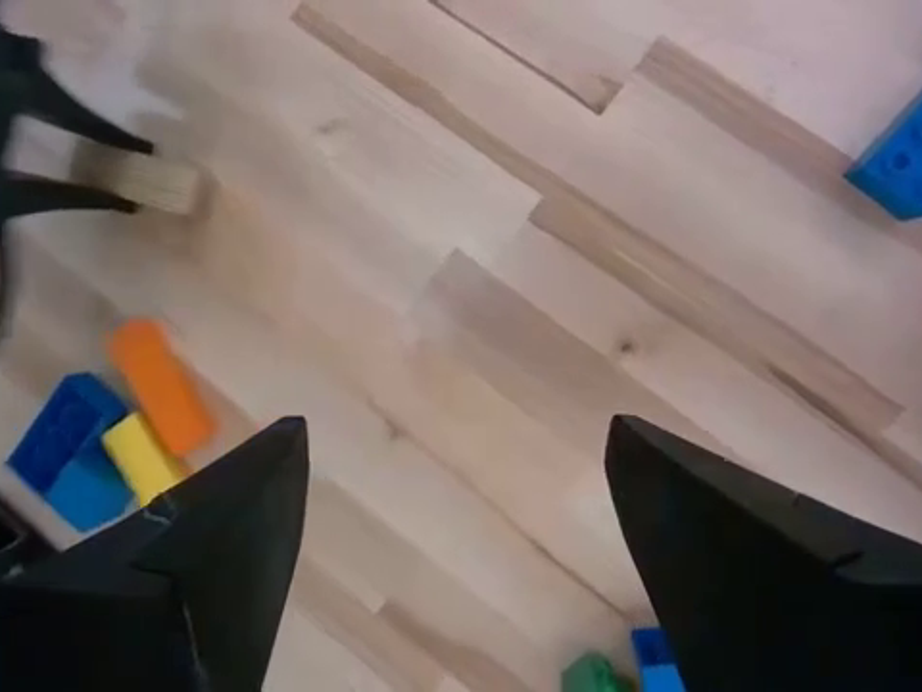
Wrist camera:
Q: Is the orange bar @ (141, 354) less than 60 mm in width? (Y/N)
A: Y
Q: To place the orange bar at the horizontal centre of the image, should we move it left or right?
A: right
